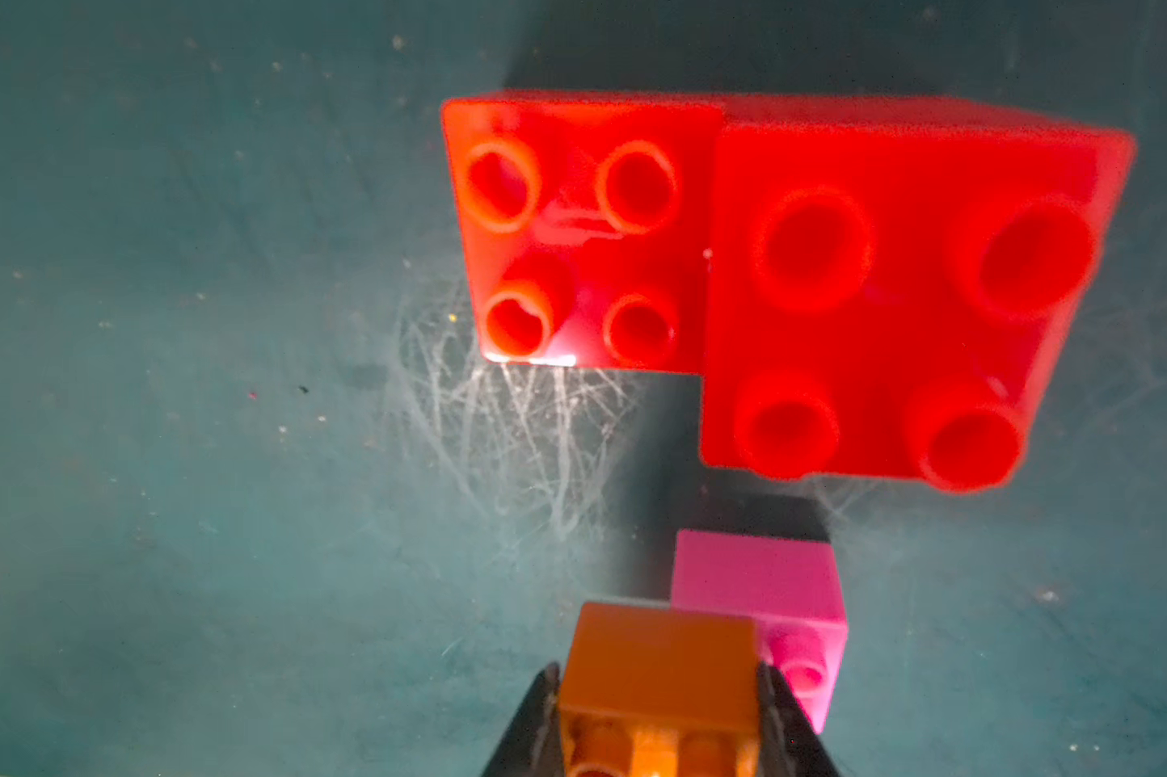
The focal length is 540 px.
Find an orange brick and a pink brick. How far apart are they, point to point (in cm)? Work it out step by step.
Orange brick: pixel (661, 720), depth ≈ 7.9 cm
Pink brick: pixel (764, 578), depth ≈ 9.7 cm
Difference in the image plane ≈ 2.3 cm
Depth difference = 9.7 - 7.9 = 1.8 cm
Total distance = √(difference in the image plane² + depth difference²) = √(2.3² + 1.8²) = 2.9 cm
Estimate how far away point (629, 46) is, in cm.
6.9
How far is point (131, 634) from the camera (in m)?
0.14
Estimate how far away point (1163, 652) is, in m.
0.11
